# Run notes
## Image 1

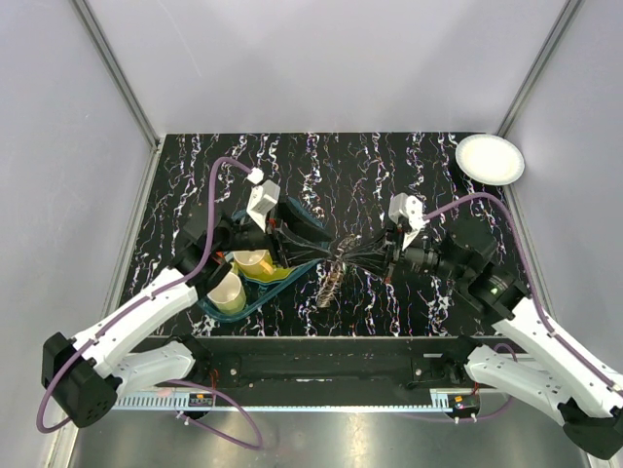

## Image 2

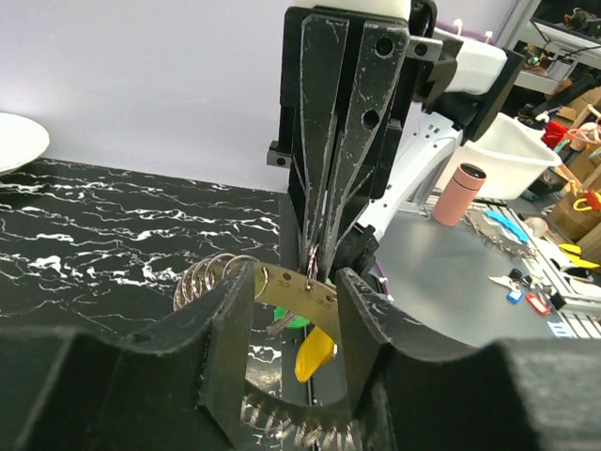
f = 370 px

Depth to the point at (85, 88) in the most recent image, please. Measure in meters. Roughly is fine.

0.69 meters

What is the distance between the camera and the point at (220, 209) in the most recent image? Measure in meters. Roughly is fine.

0.71 meters

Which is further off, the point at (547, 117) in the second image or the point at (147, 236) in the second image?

the point at (547, 117) in the second image

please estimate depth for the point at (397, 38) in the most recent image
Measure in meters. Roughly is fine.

0.17 meters

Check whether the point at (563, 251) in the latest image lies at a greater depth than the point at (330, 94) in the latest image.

yes

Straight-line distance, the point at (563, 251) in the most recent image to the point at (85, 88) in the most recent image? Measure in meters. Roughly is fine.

2.61 meters

